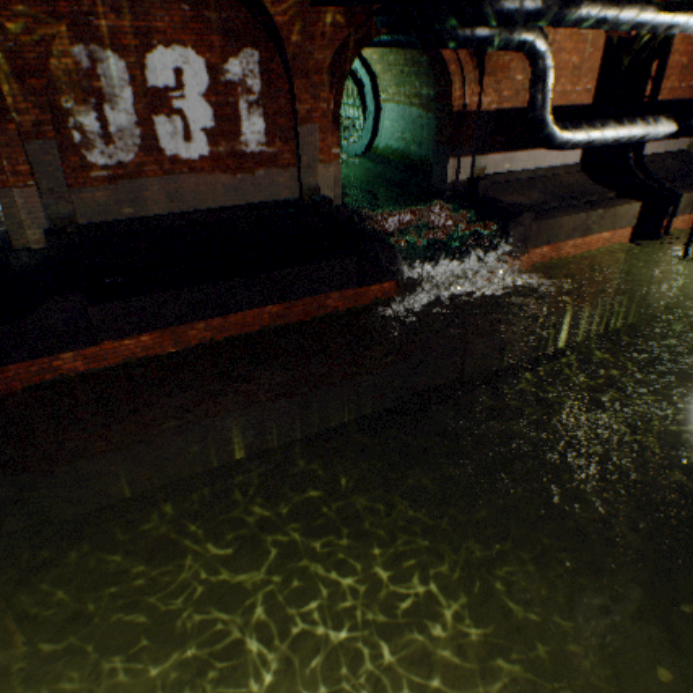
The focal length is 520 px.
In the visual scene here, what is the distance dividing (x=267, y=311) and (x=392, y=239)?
3.44 m

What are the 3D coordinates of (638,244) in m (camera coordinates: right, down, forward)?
(8.66, -2.99, 15.02)

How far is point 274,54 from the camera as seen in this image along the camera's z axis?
10568 millimetres

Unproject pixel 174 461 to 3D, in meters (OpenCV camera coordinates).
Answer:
(-3.53, 2.40, 10.96)

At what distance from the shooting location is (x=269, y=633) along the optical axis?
30.6 ft

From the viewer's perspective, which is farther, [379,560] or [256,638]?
[379,560]

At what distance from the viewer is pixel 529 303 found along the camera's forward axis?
14.2 meters

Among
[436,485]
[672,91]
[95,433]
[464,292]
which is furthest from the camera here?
[672,91]

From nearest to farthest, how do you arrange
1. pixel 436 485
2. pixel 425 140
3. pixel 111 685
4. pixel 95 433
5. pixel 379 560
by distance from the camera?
pixel 111 685
pixel 95 433
pixel 379 560
pixel 436 485
pixel 425 140

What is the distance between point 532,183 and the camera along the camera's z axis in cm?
1492

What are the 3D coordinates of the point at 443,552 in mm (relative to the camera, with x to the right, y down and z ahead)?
(2018, 4250, 10540)

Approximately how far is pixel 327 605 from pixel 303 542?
139cm

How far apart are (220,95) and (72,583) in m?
9.63

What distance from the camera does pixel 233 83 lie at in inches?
412

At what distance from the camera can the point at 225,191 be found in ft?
37.0

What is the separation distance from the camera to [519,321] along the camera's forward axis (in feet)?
47.2

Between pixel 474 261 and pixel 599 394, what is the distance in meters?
6.04

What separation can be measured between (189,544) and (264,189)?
7.62m

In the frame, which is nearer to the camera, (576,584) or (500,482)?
(576,584)

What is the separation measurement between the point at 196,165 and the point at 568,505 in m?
11.1

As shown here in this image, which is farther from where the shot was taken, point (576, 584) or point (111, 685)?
point (576, 584)

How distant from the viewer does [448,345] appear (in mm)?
13692

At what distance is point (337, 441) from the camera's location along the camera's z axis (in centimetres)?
1256
